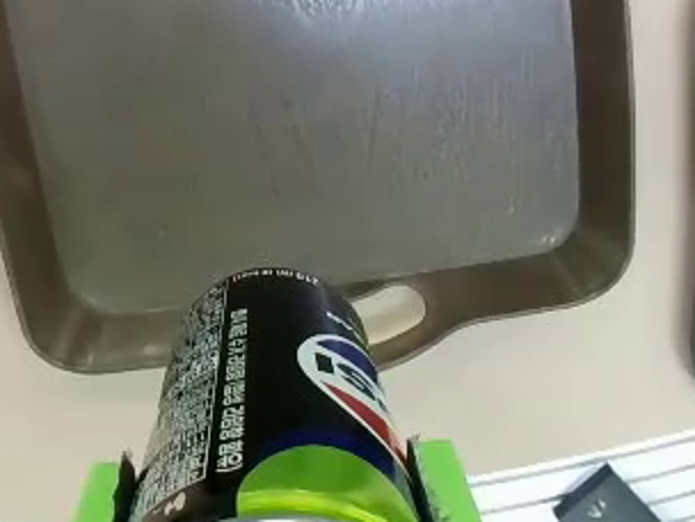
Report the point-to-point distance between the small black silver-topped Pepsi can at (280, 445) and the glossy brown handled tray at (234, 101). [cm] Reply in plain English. Straight-line distance, the small black silver-topped Pepsi can at (280, 445) to the glossy brown handled tray at (234, 101): 24.9 centimetres.
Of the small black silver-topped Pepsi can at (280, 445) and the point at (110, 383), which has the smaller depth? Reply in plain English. Of the small black silver-topped Pepsi can at (280, 445) and the point at (110, 383), the one in front from the camera's view is the small black silver-topped Pepsi can at (280, 445).
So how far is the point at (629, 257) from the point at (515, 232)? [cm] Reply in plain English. The segment joining the point at (629, 257) and the point at (515, 232) has a length of 5.7 centimetres.
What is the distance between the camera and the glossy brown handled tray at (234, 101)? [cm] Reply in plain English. The camera is separated from the glossy brown handled tray at (234, 101) by 35.7 centimetres.
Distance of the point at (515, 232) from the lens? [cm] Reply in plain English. From where the picture was taken, the point at (515, 232) is about 39.9 centimetres away.
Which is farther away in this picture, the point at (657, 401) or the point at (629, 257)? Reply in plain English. Comparing the point at (629, 257) and the point at (657, 401), the more distant object is the point at (657, 401).
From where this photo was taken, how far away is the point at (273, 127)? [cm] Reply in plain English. The point at (273, 127) is at a depth of 36.4 centimetres.
